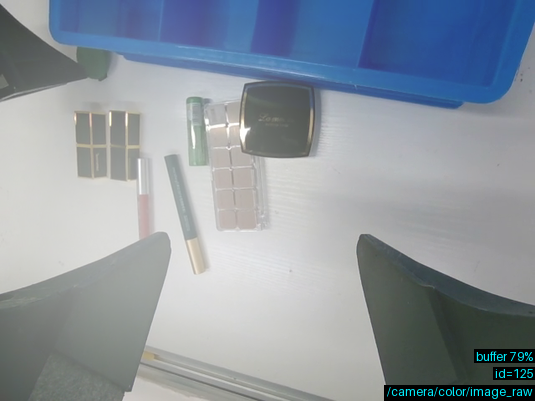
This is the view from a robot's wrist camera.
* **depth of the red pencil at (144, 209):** 36.3 centimeters
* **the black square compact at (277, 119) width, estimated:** 6.6 centimeters
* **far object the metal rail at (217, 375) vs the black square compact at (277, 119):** the metal rail
